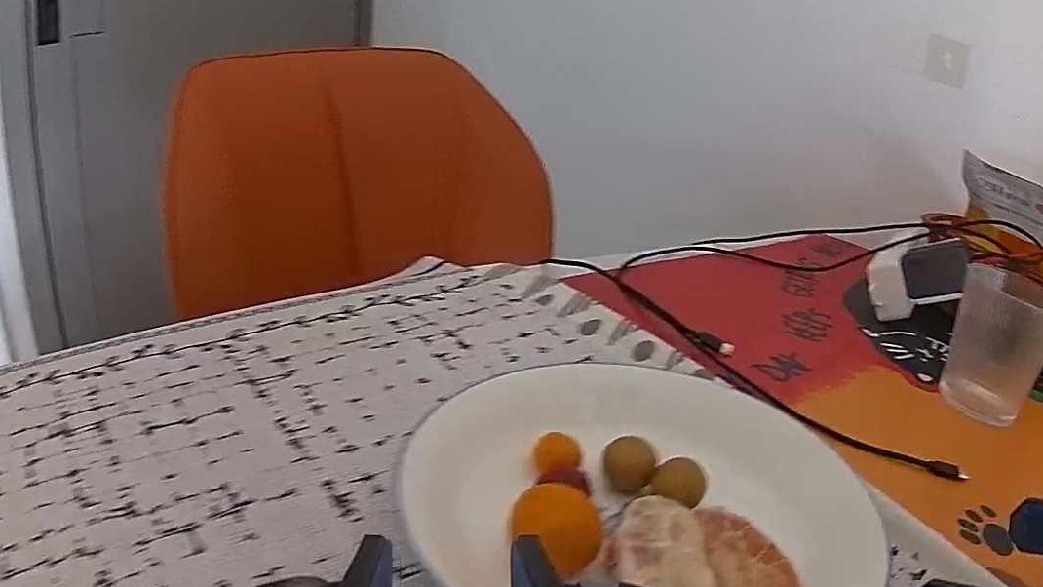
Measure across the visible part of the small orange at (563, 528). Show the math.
Real size ≈ 3.7 cm
Edge pixels: (522, 495), (596, 554)
Apparent size = √((596 - 522)² + (554 - 495)²) = 95 px
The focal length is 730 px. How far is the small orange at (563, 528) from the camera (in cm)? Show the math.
Depth = focal length × real size / apparent size = 730 × 3.7 / 95 = 28.4 cm
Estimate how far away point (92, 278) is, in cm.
152.1
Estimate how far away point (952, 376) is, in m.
0.452
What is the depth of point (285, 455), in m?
0.344
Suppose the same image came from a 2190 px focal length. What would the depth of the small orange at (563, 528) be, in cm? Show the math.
Depth = focal length × real size / apparent size = 2190 × 3.7 / 95 = 85.3 cm
